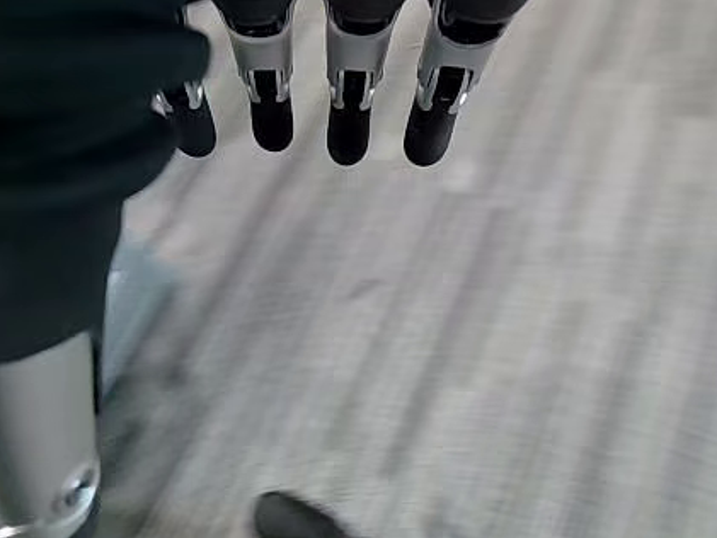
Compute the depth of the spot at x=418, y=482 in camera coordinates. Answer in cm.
57.6 cm
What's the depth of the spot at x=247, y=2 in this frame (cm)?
10.7 cm
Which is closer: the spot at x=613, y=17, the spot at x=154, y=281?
the spot at x=154, y=281
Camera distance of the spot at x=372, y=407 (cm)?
60.1 cm
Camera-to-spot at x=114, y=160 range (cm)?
6.0 cm
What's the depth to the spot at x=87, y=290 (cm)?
6.4 cm
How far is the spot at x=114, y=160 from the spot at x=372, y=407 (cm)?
56.8 cm
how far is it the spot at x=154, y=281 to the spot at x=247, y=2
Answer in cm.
56.2 cm
